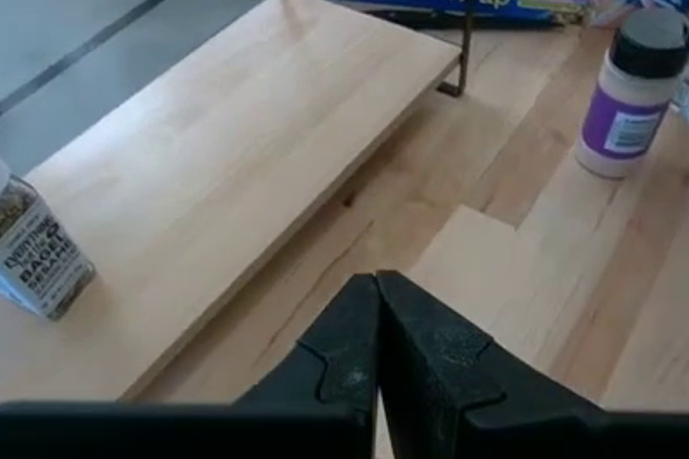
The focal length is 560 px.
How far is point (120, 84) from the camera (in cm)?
188.7
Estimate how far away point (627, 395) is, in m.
0.306
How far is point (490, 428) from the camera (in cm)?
5.3
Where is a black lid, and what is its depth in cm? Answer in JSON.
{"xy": [656, 33], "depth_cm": 33.4}
